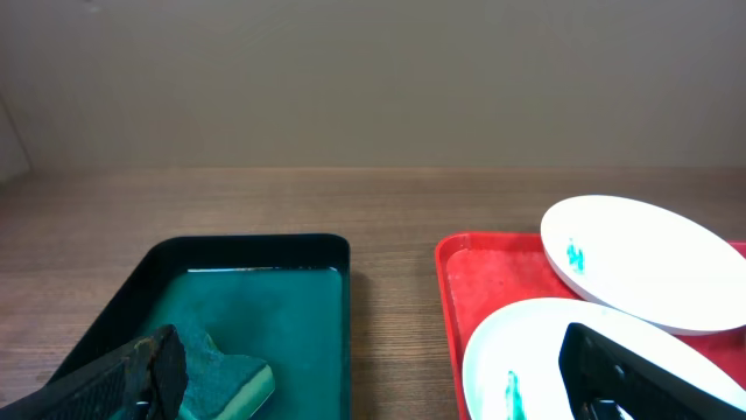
> If someone accidentally deleted half the image and the part of the white plate seen at column 514, row 345 survived, which half went, left or right? Answer in JSON.
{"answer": "left"}
> Suppose the green sponge seen at column 231, row 379 stays put and the gripper edges right from the camera's view. Does the gap between them shrink? Answer in JSON.
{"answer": "no"}
